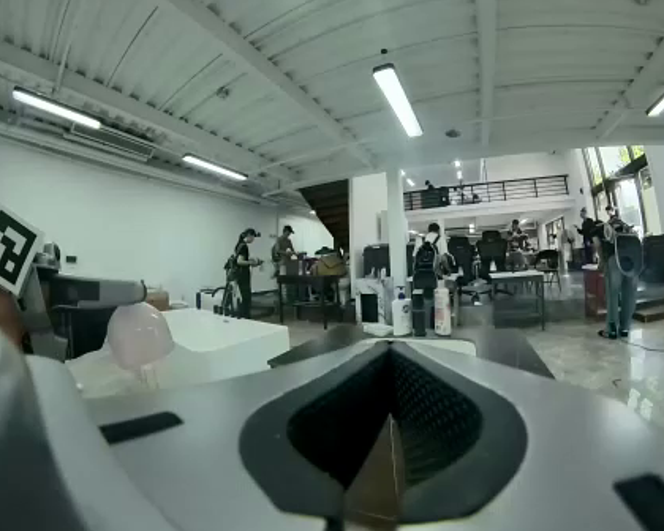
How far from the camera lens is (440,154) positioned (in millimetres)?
3392

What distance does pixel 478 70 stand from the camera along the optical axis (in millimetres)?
1616

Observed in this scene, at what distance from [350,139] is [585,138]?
12.640 ft

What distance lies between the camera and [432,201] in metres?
5.338

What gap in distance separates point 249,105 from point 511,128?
3.725m

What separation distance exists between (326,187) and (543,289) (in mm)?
4471

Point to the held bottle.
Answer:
[139,335]

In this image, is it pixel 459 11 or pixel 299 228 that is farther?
pixel 299 228

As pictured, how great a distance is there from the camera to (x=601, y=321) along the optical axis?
205.1 cm

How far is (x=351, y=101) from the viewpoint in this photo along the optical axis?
247.1 centimetres

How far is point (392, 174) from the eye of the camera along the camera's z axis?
12.509 ft

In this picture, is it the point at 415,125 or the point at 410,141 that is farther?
the point at 410,141

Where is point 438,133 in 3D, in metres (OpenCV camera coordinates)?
(1.568, -2.010, 3.037)

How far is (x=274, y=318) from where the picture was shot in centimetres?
476.2

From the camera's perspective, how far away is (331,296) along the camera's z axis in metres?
4.600

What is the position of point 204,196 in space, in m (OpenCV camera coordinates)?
(-2.911, -1.447, 5.168)

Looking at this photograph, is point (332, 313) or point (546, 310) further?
point (332, 313)

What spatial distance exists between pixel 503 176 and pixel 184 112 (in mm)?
6532
